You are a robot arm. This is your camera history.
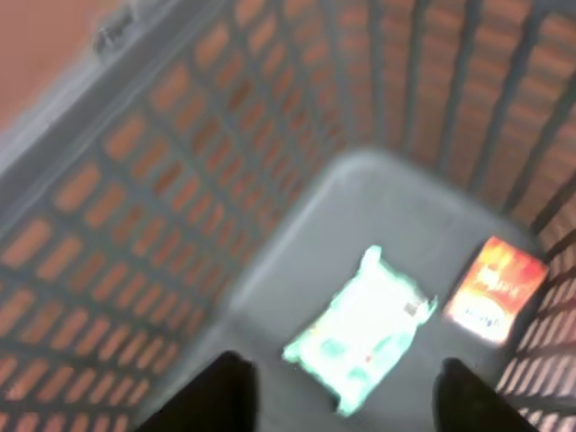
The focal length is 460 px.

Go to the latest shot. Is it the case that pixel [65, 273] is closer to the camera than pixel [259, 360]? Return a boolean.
True
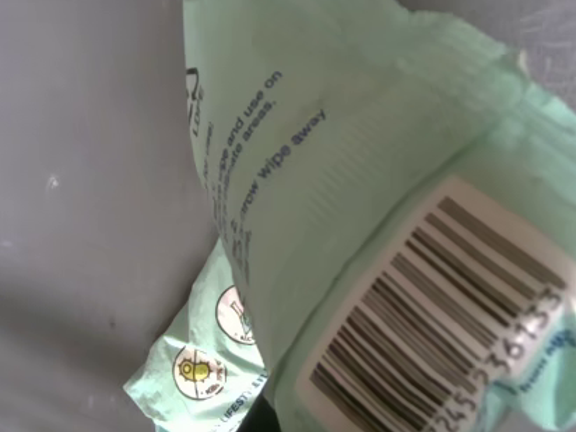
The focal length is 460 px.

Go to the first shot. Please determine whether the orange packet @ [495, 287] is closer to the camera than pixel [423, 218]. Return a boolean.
True
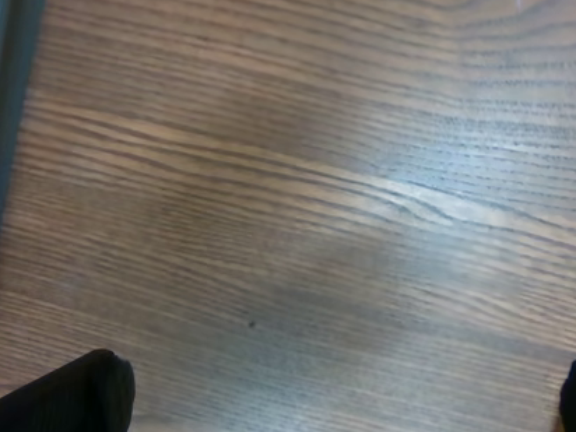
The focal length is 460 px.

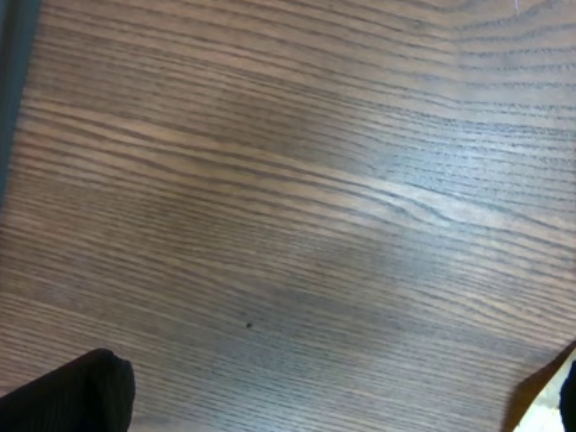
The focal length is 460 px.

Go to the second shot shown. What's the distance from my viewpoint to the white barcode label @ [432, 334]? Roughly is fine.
5 centimetres.
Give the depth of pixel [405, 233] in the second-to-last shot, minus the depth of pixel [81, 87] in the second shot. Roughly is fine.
14 centimetres.
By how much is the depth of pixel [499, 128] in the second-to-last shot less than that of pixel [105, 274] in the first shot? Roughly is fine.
7 centimetres.
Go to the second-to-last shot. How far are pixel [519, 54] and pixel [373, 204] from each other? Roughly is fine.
11 centimetres.
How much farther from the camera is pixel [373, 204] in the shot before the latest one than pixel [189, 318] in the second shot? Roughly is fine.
13 centimetres.
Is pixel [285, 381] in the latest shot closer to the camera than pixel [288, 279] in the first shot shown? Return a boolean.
True
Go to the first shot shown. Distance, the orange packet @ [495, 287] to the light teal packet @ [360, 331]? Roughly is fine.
12 centimetres.
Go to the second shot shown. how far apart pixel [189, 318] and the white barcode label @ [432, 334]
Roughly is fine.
8 centimetres.
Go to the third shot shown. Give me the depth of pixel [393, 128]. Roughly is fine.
24 centimetres.
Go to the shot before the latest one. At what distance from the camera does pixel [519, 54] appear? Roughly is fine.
23 centimetres.
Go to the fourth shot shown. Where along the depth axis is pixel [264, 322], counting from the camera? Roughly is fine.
26 centimetres.
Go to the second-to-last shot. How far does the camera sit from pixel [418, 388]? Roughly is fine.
25 centimetres.
